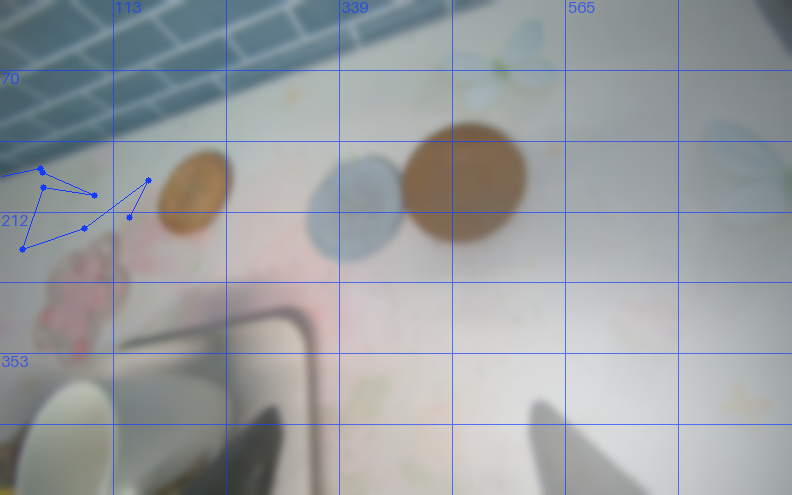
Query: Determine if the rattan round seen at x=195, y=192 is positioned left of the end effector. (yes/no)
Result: yes
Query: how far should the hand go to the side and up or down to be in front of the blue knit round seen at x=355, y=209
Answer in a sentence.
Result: Lining up the fingers on the blue knit round seen at x=355, y=209 means moving them 4 cm to the left and 0 cm up.
